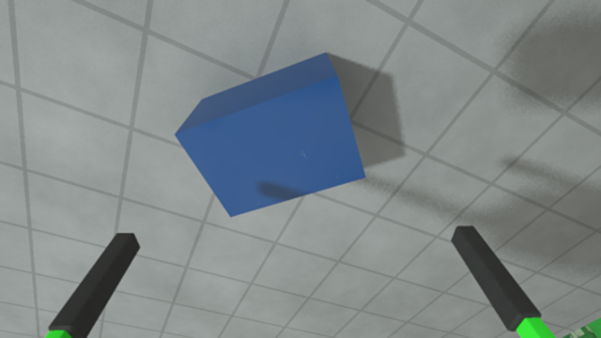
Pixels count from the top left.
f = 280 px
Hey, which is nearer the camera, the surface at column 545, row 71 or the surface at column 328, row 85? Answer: The surface at column 328, row 85 is nearer the lens.
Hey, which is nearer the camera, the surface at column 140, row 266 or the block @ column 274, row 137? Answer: The block @ column 274, row 137 is nearer the lens.
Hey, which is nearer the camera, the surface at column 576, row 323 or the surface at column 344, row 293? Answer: The surface at column 344, row 293 is nearer the lens.
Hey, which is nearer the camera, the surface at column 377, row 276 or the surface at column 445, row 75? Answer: The surface at column 445, row 75 is nearer the lens.
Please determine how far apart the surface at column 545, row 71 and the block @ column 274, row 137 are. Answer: Estimated: 15.9 cm.
